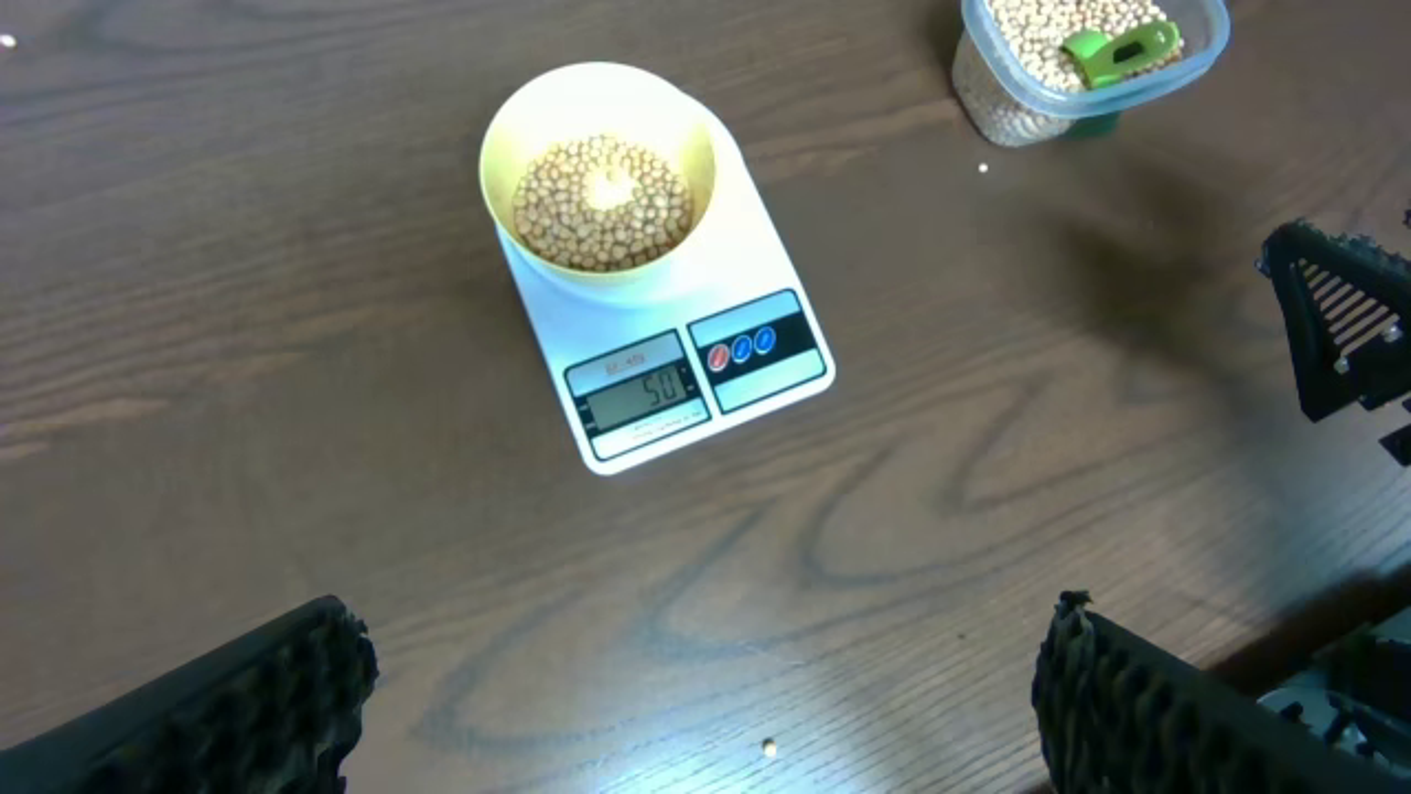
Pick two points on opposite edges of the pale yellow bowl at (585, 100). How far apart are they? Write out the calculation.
True size ≈ 11.8 cm
Opposite edges: (484, 145), (709, 201)
Size in the image = √((709 − 484)² + (201 − 145)²) = 232 px
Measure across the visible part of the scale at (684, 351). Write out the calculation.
True size ≈ 14.9 cm
Opposite edges: (535, 332), (774, 234)
Size in the image = √((774 − 535)² + (332 − 234)²) = 258 px
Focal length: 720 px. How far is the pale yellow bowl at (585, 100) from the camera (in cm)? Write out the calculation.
Distance = focal length × true size ÷ size in the image = 720 × 11.8 ÷ 232 = 36.6 cm
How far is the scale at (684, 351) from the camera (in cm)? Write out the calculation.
Distance = focal length × true size ÷ size in the image = 720 × 14.9 ÷ 258 = 41.6 cm
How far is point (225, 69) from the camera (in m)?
0.44
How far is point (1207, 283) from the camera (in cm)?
47.2
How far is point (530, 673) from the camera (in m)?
0.37
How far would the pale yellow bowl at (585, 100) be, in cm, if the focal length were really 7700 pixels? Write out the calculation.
Distance = focal length × true size ÷ size in the image = 7700 × 11.8 ÷ 232 = 391.6 cm
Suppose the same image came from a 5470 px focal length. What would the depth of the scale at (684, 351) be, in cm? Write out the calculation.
Distance = focal length × true size ÷ size in the image = 5470 × 14.9 ÷ 258 = 315.9 cm
